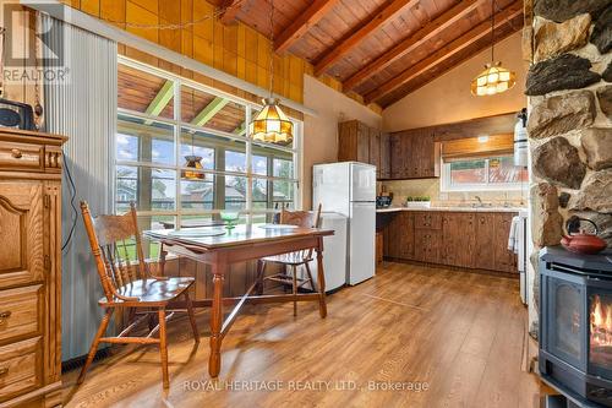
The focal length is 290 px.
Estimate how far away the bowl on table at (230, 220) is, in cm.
220.1
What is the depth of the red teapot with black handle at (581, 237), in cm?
147.8
